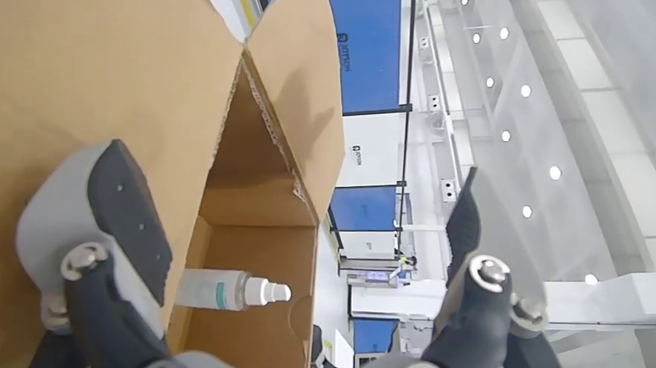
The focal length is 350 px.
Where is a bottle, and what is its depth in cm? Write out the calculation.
Pixel: (224, 287)
Opposite edges: (232, 311), (235, 270)
Apparent size = sqrt((235 - 232)^2 + (311 - 270)^2) = 41 px
Real size: about 4.0 cm
Depth = focal length * real size / apparent size = 350 * 4.0 / 41 = 34.1 cm
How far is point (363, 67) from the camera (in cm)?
284.8
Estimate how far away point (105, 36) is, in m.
0.134
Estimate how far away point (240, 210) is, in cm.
44.6
